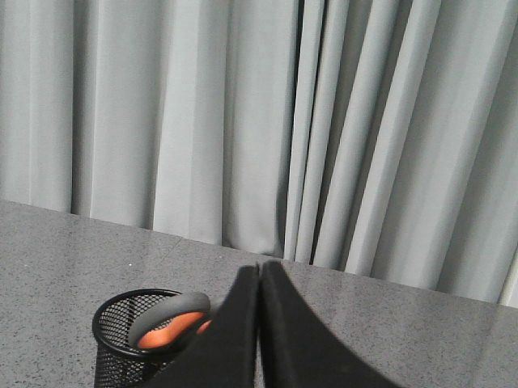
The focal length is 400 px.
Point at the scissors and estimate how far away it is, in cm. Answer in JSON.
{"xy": [167, 325], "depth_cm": 26.1}
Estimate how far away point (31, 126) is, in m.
0.680
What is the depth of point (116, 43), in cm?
64.2
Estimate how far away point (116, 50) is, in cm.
64.4
